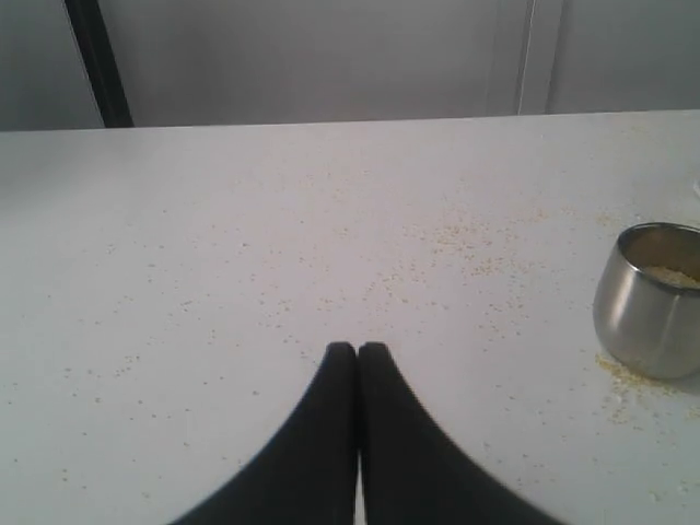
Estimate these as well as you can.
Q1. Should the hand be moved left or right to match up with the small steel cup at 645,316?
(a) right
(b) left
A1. a

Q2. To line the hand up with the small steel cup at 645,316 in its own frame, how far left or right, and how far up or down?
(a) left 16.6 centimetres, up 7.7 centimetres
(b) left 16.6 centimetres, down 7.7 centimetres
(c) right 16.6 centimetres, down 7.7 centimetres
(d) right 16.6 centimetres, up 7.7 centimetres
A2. c

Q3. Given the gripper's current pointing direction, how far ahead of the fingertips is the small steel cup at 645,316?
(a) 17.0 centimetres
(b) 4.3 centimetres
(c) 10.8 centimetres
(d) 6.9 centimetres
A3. a

